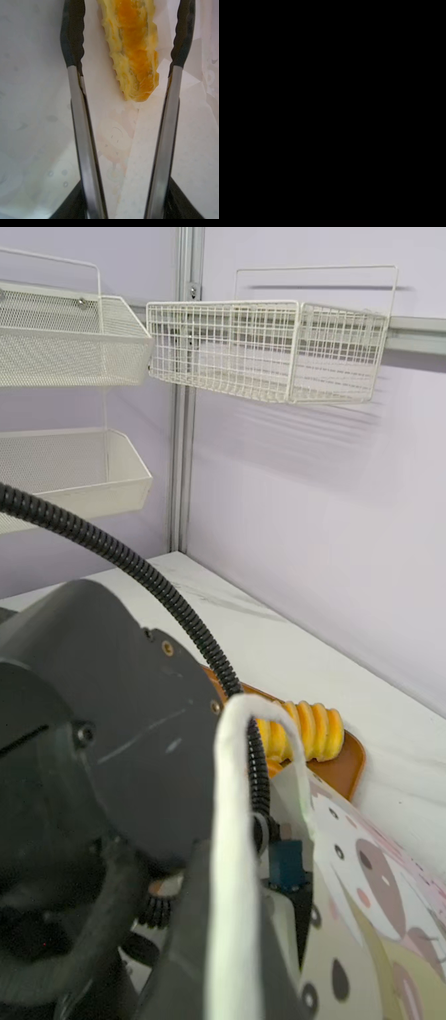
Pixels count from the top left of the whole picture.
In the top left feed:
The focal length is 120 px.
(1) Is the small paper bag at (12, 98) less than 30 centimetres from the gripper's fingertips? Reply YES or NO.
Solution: YES
